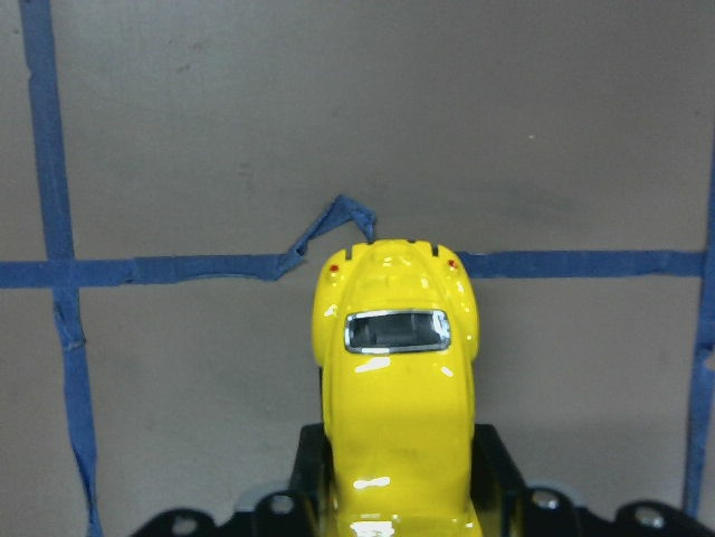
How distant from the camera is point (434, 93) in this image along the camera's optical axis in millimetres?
180

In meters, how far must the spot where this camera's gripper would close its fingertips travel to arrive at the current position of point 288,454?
0.060

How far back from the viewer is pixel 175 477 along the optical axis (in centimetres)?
20.3

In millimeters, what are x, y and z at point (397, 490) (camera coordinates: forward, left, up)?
(131, -8, -57)

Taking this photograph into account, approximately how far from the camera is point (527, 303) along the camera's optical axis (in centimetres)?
19.2

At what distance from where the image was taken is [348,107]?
0.592 ft

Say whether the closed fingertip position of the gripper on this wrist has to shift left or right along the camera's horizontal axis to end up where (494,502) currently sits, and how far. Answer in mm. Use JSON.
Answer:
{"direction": "right", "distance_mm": 21}

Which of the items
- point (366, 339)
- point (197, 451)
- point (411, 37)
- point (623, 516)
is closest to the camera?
point (623, 516)

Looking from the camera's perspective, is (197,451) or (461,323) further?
(197,451)

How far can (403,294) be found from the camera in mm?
136

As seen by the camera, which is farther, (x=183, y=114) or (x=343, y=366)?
(x=183, y=114)

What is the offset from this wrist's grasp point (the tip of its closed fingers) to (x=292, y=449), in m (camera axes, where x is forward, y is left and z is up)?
(0.042, 0.039, -0.012)

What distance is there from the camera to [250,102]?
18.0cm

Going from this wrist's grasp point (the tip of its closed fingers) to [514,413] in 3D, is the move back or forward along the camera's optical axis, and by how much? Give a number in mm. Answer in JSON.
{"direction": "forward", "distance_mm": 40}

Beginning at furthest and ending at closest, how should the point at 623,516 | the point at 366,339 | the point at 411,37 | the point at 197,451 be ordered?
the point at 197,451
the point at 411,37
the point at 366,339
the point at 623,516

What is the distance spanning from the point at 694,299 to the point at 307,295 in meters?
0.144

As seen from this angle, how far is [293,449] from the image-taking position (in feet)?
0.662

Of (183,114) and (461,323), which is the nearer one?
(461,323)

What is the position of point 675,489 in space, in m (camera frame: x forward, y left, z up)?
(0.205, -0.124, -0.090)

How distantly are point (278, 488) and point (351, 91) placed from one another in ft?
0.495

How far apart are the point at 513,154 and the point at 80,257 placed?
6.33 inches

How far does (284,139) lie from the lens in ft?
0.598

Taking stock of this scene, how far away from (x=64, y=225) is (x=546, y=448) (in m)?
0.200

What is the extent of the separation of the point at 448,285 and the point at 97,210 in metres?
0.130

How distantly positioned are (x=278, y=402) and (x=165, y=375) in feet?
0.144

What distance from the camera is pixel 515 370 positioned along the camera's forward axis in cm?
19.7

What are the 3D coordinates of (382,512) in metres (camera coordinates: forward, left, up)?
(0.131, -0.005, -0.063)
